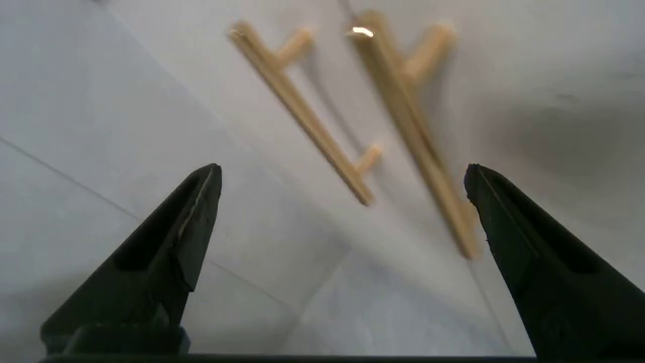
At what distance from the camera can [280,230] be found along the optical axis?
2.339ft

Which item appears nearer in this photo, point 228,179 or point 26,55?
point 26,55

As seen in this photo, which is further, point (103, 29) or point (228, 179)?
point (228, 179)

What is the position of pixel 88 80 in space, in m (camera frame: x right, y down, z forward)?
(-0.305, -0.131, 0.432)

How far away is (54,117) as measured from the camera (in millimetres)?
426

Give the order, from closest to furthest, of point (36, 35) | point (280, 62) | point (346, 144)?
point (280, 62) < point (346, 144) < point (36, 35)

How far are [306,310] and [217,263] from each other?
31.3 centimetres

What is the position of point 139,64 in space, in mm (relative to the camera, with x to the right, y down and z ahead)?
(-251, -161, 457)

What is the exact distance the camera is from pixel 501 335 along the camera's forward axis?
1.558 ft

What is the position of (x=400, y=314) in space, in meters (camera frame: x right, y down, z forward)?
(0.178, 0.297, 0.729)

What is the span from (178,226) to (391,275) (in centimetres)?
76.2

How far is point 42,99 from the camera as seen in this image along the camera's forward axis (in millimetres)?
413

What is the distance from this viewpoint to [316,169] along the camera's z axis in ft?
1.266

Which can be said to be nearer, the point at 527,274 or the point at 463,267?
the point at 527,274

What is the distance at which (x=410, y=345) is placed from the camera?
2.242ft

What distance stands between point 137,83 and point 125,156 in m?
0.110

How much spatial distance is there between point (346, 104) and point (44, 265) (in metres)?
0.528

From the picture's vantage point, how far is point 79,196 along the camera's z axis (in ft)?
1.552

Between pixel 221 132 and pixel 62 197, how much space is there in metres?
0.241

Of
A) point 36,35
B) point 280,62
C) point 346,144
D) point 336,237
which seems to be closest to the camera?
point 280,62

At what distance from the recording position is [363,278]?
2.713ft

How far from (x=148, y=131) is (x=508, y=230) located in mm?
514

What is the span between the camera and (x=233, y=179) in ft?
1.988
